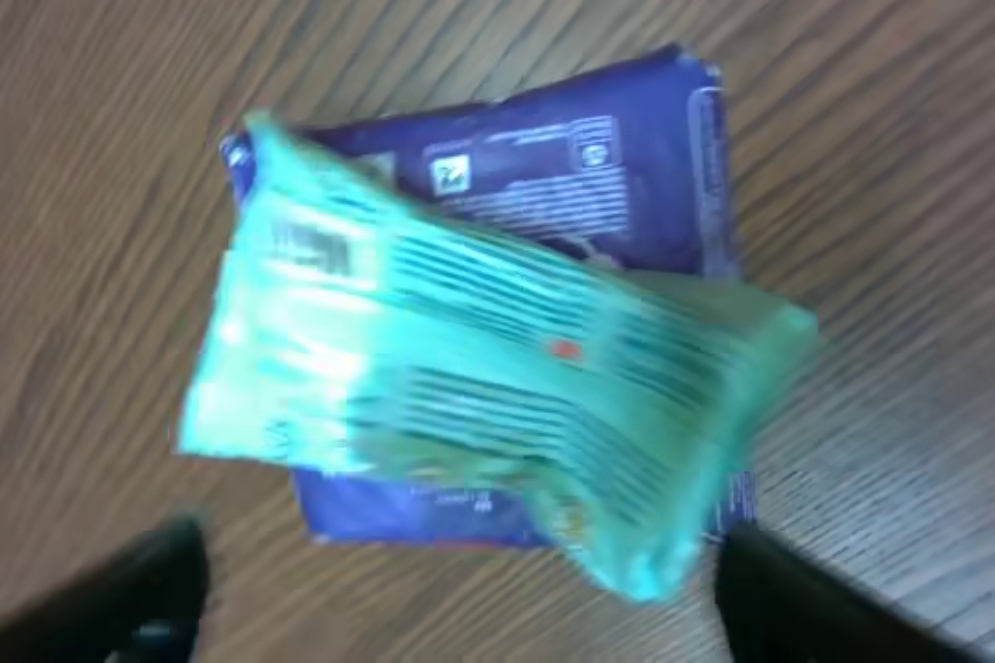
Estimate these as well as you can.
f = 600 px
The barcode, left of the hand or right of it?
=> I'd say left.
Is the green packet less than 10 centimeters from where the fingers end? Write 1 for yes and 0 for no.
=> 1
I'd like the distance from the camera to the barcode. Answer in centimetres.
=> Somewhere near 13.5 centimeters.
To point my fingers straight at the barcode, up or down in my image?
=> Shift up, then it points at the barcode.
